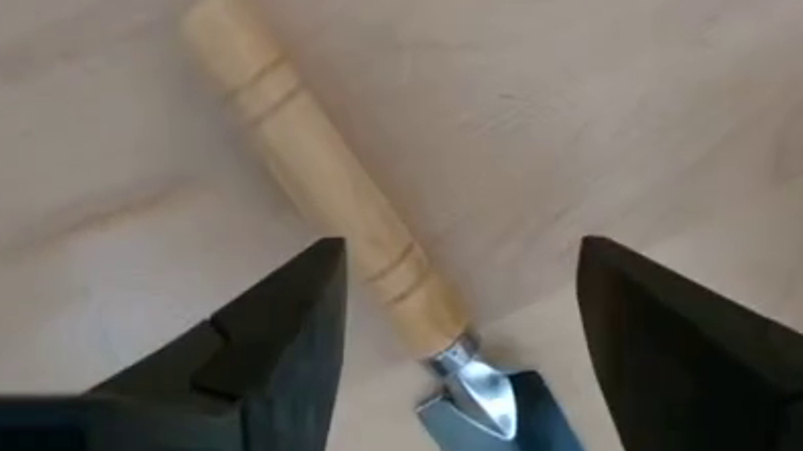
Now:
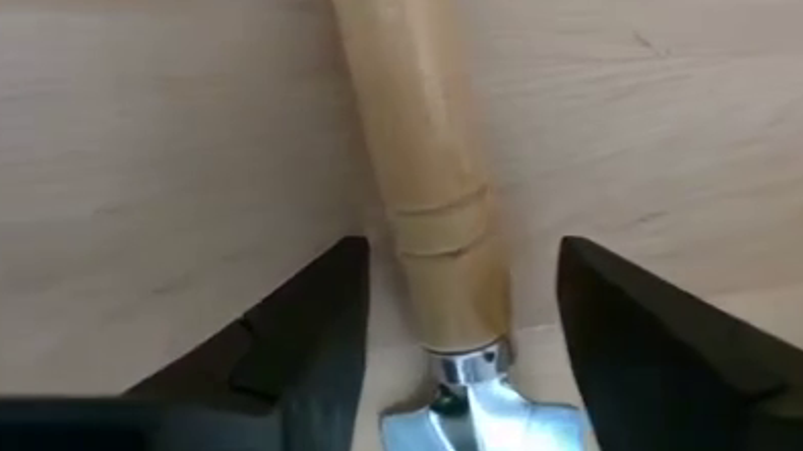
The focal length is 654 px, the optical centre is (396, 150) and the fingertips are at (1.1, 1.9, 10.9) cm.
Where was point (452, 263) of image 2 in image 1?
[402, 306]
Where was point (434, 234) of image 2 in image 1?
[383, 291]
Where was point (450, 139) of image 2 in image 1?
[371, 231]
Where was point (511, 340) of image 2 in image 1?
[473, 335]
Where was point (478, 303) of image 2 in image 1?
[430, 319]
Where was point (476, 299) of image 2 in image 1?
[428, 317]
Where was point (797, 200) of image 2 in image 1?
[684, 157]
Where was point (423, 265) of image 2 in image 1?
[390, 309]
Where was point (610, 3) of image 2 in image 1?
[472, 79]
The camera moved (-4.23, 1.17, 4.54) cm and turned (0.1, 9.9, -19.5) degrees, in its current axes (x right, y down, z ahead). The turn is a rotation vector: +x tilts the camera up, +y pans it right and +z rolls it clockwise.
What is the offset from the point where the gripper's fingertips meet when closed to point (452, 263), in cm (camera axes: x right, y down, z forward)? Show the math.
Same point in image 1: (402, 306)
Lens distortion: small
Corrected for the turn = (402, 306) rotated by (-0.1, -9.9, 19.5) degrees = (236, 284)
Disparity in x = 236 - 452 = -216 px
Pixels from centre = 236 - 396 = -160 px
Depth = (focal length * move right - pixels from centre * move ahead) / disparity = (654 * (-4.23) - (-160) * 4.54) / (-216) = (-2766.42 - (-726.4)) / (-216) = -2040.02 / (-216) = 9.4 cm
Right of the camera = (x - centre x) * depth / focal length = (452 - 396) * 9.4 / 654 = 0.8 cm
Down from the camera = (y - centre y) * depth / focal length = (263 - 150) * 9.4 / 654 = 1.6 cm
Offset = (right, down, depth) - fingertips = (0.8, 1.6, 9.4) - (1.1, 1.9, 10.9) = (-0.3, -0.3, -1.5) cm
Is that point where the fingertips would close? yes
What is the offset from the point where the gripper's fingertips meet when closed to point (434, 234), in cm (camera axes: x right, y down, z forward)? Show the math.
Same point in image 1: (383, 291)
Lens distortion: small
Corrected for the turn = (383, 291) rotated by (-0.1, -9.9, 19.5) degrees = (222, 264)
Disparity in x = 222 - 434 = -212 px
Pixels from centre = 222 - 396 = -174 px
Depth = (focal length * move right - pixels from centre * move ahead) / disparity = (654 * (-4.23) - (-174) * 4.54) / (-212) = (-2766.42 - (-789.96)) / (-212) = -1976.46 / (-212) = 9.3 cm
Right of the camera = (x - centre x) * depth / focal length = (434 - 396) * 9.3 / 654 = 0.5 cm
Down from the camera = (y - centre y) * depth / focal length = (234 - 150) * 9.3 / 654 = 1.2 cm
Offset = (right, down, depth) - fingertips = (0.5, 1.2, 9.3) - (1.1, 1.9, 10.9) = (-0.6, -0.7, -1.6) cm
Is that point where the fingertips would close? maybe
